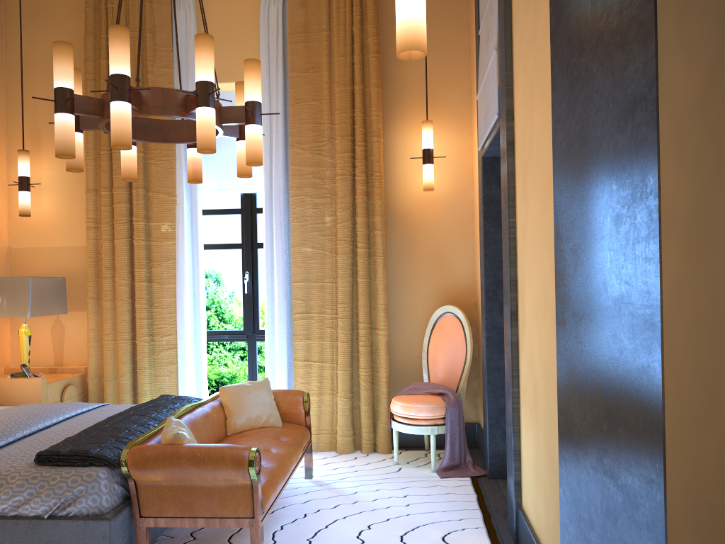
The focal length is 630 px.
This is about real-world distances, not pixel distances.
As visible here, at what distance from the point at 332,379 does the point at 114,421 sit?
1.92 meters

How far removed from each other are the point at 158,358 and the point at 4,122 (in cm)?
239

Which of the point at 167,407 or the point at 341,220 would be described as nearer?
the point at 167,407

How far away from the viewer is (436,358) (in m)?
4.81

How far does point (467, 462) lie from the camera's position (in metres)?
4.46

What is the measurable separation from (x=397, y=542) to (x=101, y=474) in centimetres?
147

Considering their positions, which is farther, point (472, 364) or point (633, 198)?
point (472, 364)

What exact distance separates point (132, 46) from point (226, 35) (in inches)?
29.5

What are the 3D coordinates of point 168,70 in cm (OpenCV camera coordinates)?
(-156, -172, 504)

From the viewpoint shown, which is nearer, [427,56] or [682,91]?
[682,91]

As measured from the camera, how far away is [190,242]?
16.7ft

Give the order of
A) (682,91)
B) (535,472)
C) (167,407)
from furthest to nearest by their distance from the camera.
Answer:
(167,407) > (535,472) > (682,91)

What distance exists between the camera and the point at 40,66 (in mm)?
5278

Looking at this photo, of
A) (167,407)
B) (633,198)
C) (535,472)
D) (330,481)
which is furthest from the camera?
(330,481)

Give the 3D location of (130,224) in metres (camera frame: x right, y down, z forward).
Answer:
(-1.87, -0.49, 5.05)

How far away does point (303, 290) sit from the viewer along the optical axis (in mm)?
4970

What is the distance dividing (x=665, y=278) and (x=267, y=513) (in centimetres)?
255

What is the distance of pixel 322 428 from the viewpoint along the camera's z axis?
4.97m

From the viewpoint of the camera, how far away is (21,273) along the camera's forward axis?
5296mm

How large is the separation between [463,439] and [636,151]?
3829 mm

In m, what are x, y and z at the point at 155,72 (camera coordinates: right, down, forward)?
(-1.66, -1.71, 5.04)

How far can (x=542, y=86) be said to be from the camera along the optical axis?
8.11ft

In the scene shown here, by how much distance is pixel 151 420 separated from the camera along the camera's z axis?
348 centimetres
